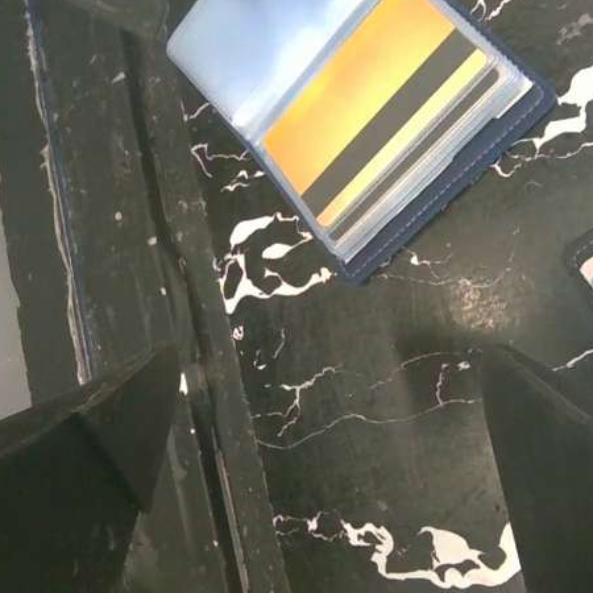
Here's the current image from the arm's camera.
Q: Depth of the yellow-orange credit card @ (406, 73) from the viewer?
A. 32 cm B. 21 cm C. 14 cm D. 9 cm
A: B
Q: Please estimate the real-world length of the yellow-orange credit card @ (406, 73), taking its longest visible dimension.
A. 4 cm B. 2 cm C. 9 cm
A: C
